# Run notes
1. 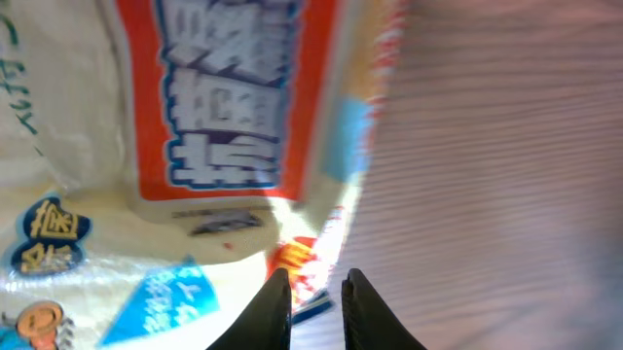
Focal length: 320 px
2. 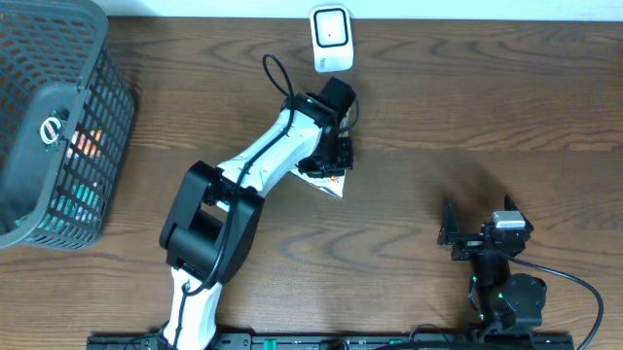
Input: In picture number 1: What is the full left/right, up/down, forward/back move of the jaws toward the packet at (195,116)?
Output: Left: 42 mm; up: 41 mm; forward: 40 mm.
